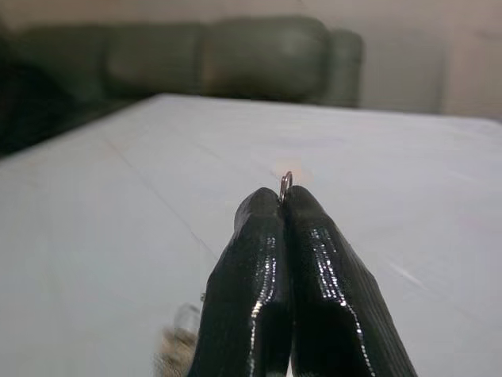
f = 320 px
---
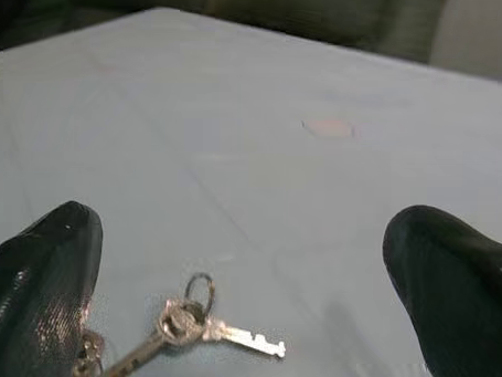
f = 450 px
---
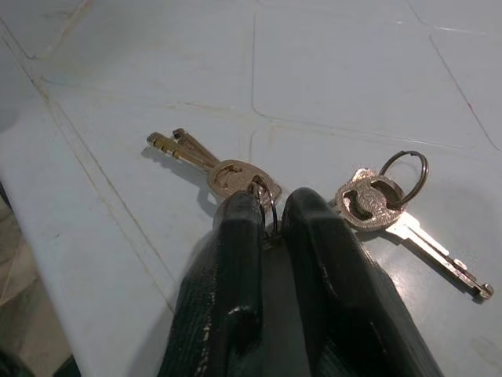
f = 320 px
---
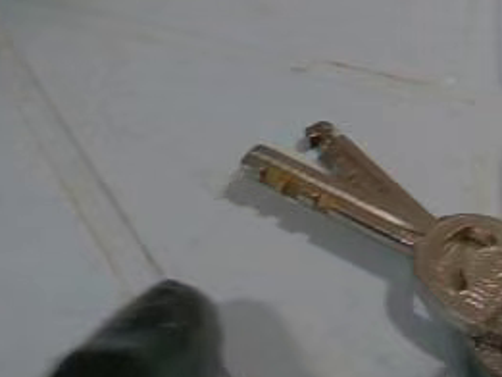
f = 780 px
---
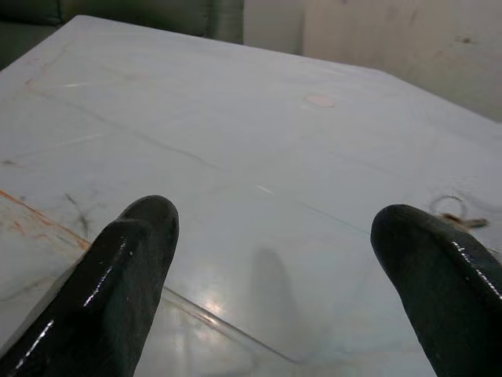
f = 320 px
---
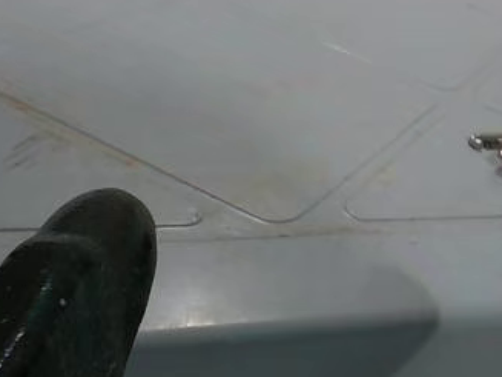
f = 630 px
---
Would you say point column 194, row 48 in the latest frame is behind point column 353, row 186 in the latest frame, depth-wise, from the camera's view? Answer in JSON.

{"estimate": true}

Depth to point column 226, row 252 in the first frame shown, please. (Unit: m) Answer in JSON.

{"estimate_m": 0.068}

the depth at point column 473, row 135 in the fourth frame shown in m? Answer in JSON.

{"estimate_m": 0.132}

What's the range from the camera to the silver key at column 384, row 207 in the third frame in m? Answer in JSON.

{"estimate_m": 0.115}

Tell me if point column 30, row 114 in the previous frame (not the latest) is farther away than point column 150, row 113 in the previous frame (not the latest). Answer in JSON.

{"estimate": false}

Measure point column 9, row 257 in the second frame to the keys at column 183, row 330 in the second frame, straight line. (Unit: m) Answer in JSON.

{"estimate_m": 0.126}

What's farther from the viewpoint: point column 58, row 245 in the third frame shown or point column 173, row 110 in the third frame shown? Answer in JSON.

{"estimate": "point column 173, row 110 in the third frame shown"}

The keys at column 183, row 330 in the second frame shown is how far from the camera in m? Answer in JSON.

{"estimate_m": 0.184}

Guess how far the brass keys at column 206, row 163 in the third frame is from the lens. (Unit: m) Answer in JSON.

{"estimate_m": 0.120}

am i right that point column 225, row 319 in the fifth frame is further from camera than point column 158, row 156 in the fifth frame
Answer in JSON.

{"estimate": false}

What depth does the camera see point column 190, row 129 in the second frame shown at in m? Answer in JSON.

{"estimate_m": 0.376}

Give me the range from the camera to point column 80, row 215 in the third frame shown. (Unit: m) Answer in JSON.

{"estimate_m": 0.108}

